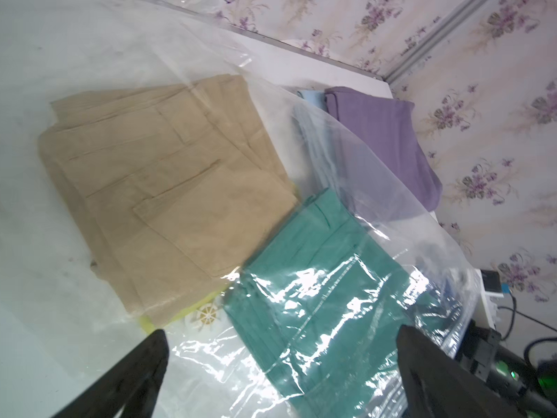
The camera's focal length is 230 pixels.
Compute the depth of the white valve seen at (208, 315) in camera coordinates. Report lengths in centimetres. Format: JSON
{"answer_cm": 31.2}
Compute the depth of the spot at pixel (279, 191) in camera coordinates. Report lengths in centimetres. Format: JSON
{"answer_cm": 33.9}
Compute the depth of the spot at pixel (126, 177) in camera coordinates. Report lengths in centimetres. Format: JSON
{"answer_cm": 26.3}
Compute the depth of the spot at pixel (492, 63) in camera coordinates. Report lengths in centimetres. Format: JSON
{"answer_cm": 58.6}
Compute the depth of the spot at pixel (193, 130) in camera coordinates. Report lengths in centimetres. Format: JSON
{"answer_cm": 29.9}
